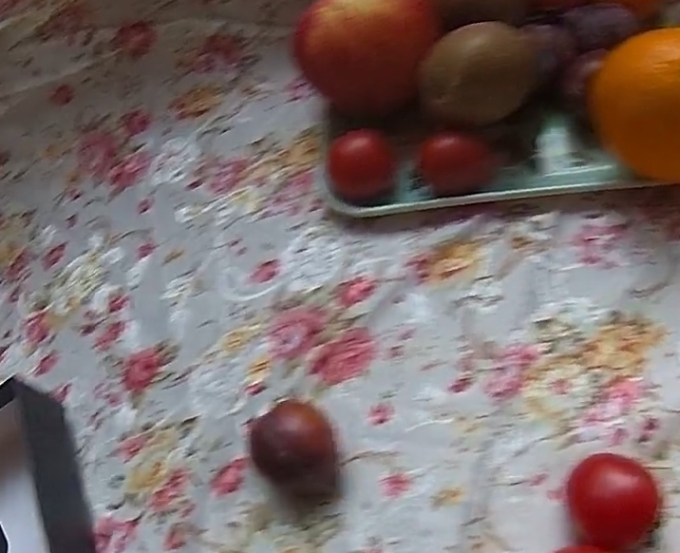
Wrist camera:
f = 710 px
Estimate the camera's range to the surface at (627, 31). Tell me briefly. Maybe 317mm.
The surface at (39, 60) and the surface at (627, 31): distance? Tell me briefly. roughly 336mm
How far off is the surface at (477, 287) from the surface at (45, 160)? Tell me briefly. About 289mm apart.
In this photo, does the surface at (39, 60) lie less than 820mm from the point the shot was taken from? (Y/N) Y
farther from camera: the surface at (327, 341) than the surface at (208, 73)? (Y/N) N
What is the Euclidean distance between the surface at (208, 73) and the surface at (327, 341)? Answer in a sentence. It's about 205mm.
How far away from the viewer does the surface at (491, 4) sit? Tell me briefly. 332mm, roughly.
